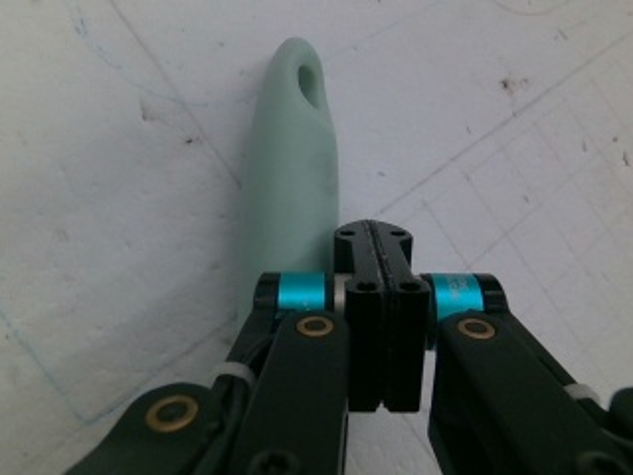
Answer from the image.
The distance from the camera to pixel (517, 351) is 6 centimeters.
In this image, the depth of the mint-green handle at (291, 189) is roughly 10 centimeters.
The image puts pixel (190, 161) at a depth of 12 centimeters.
